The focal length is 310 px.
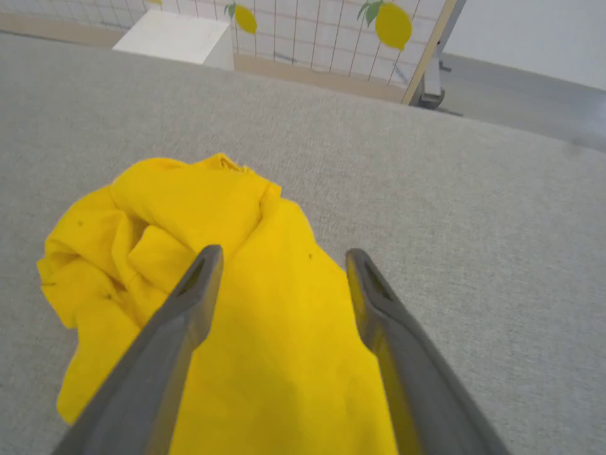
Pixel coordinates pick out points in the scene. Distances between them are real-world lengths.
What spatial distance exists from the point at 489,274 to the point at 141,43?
0.797 meters

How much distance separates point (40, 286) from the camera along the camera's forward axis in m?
0.173

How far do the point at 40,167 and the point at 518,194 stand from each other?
374mm

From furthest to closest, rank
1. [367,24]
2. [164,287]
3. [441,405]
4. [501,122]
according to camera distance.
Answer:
[501,122]
[367,24]
[164,287]
[441,405]

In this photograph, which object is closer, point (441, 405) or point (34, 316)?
point (441, 405)

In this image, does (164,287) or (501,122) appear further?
(501,122)

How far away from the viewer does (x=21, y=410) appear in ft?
0.474

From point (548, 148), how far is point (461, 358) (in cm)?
23.4

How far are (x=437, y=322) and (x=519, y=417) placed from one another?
0.062m

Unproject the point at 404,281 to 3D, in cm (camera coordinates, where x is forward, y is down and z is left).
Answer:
(20.4, 3.4, -6.4)

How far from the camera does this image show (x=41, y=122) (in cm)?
24.0

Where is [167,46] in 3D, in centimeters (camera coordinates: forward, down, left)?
(66.2, -40.5, 30.1)

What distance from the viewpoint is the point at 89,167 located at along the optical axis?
8.68 inches

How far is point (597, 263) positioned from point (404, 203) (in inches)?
5.68

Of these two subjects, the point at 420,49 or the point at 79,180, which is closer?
the point at 79,180

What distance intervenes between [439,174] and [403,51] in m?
0.570

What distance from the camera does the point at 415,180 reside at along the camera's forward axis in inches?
9.96

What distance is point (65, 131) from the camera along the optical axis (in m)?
0.237

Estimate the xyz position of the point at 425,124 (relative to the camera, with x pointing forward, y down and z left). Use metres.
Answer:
(0.295, -0.094, -0.112)

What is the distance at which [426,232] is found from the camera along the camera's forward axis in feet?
0.744

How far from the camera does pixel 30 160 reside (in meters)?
0.219

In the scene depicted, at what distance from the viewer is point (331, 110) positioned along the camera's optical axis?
0.290 metres

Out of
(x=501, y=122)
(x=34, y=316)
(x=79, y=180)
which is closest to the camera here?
(x=34, y=316)
